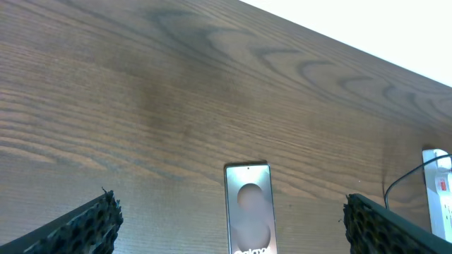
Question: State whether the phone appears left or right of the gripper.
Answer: Looks like right.

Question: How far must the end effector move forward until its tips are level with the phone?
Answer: Something like 188 mm.

